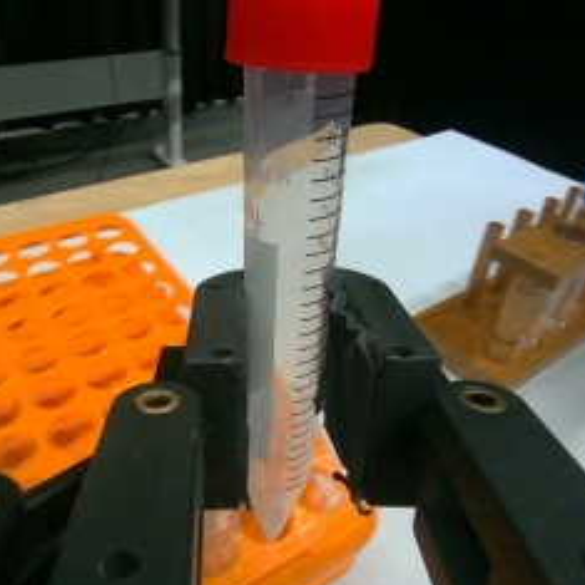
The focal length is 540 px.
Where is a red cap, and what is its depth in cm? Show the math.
Pixel: (312, 36)
Edge pixels: (227, 36), (374, 36)
Size in pixels = 374 − 227 = 147 px
Real size ≈ 1.8 cm
Distance from the camera = focal length × real size ÷ size in pixels = 540 × 1.8 ÷ 147 = 6.6 cm
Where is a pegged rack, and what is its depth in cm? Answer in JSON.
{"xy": [571, 270], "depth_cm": 25.2}
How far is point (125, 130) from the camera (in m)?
2.217
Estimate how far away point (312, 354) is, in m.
0.091
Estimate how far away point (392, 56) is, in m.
1.376
